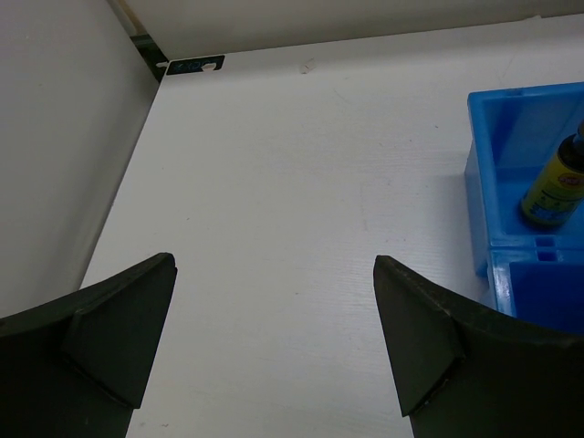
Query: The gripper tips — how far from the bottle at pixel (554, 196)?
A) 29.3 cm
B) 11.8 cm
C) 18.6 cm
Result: A) 29.3 cm
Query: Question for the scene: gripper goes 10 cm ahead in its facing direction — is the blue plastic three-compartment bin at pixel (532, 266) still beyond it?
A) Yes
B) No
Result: B) No
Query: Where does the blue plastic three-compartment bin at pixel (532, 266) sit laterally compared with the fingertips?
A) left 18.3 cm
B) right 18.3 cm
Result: B) right 18.3 cm
